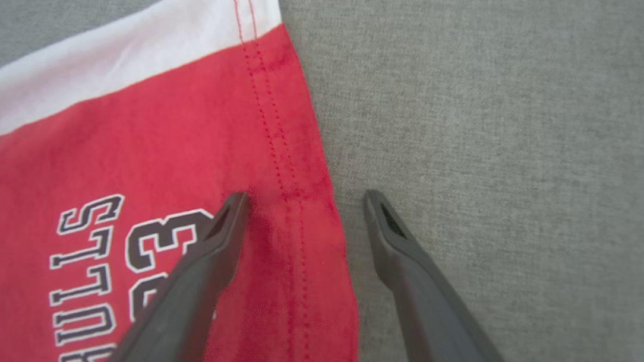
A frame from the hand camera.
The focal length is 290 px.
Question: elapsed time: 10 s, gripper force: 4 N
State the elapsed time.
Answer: 10 s

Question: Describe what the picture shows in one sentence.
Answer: A gripper's two dark fingers are positioned around the edge of a red and white fabric item with printed lettering, lying on a grey surface.

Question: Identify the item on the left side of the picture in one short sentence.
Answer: It is a piece of red fabric with a white band and printed lettering, like a sports jersey.

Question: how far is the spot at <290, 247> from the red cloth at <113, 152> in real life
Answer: approx 9.5 cm

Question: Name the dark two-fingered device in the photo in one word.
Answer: Gripper

